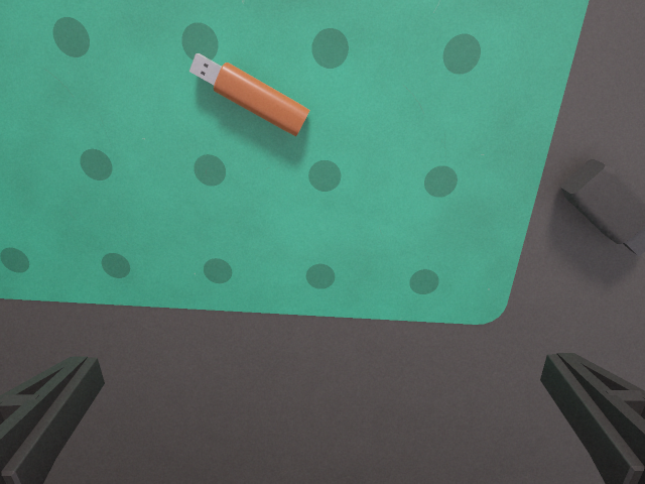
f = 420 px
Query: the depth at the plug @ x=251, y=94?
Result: 0.181 m
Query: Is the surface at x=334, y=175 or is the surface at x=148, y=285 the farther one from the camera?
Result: the surface at x=148, y=285
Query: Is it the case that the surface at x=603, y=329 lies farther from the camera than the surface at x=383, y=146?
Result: yes
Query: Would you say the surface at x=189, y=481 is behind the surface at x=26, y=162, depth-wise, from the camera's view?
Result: yes
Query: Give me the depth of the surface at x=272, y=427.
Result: 0.282 m
